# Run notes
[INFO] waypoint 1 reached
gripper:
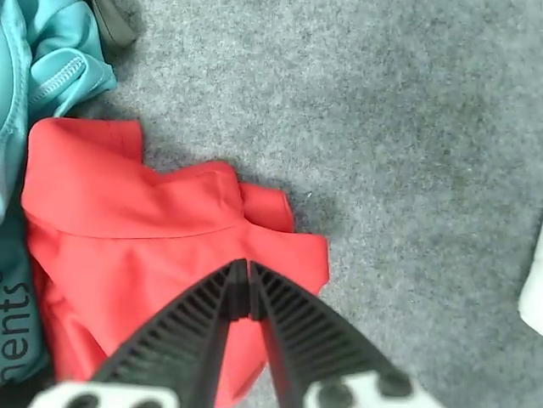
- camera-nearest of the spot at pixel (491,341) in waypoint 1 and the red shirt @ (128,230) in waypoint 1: the red shirt @ (128,230) in waypoint 1
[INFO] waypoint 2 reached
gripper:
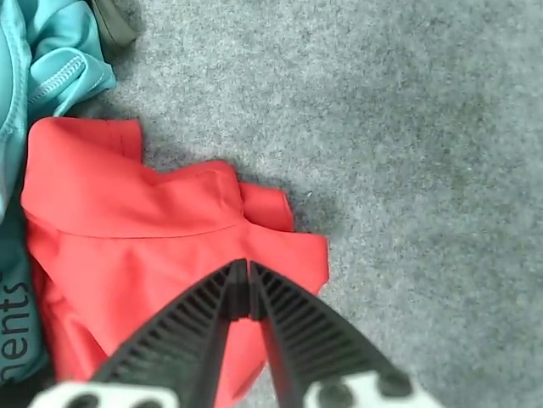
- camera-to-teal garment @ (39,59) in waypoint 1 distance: 16.6 centimetres
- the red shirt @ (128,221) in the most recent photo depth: 16.5 centimetres
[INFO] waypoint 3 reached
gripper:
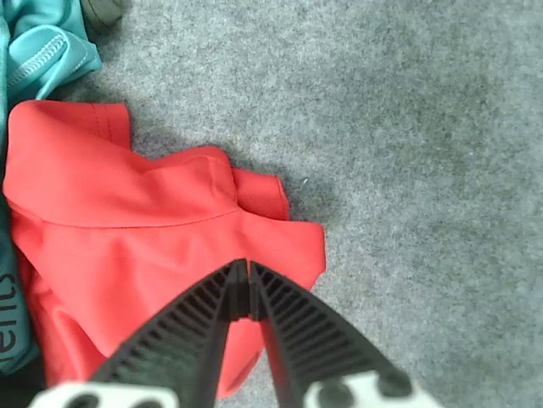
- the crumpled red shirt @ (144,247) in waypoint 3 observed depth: 17.1 centimetres
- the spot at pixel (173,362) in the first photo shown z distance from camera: 8.5 centimetres
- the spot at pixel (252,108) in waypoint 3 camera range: 19.5 centimetres
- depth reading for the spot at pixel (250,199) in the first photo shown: 19.1 centimetres
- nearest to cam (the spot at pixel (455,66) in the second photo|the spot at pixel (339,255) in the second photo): the spot at pixel (455,66) in the second photo
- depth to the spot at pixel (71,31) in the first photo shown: 17.5 centimetres
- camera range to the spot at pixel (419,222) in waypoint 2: 21.8 centimetres
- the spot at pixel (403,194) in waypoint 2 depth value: 21.4 centimetres
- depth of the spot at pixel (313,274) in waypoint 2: 16.9 centimetres
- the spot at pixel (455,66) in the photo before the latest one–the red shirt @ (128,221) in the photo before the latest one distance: 17.4 centimetres
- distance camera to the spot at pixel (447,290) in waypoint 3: 22.6 centimetres
